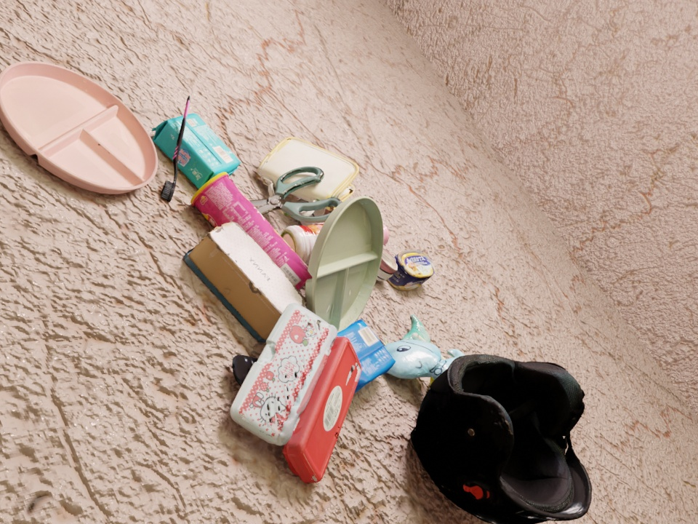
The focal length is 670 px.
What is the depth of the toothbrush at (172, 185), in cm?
101.0
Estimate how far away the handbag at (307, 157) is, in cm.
121.1
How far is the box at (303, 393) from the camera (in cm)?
85.4
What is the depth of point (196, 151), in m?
1.050
